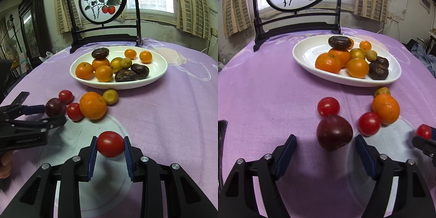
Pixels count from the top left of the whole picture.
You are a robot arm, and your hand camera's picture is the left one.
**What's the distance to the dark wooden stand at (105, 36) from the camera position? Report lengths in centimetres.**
41.8 centimetres

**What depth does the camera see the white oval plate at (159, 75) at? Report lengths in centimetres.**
17.6 centimetres

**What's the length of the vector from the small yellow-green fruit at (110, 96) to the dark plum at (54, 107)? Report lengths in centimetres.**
10.1 centimetres

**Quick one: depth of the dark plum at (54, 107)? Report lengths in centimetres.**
16.7 centimetres

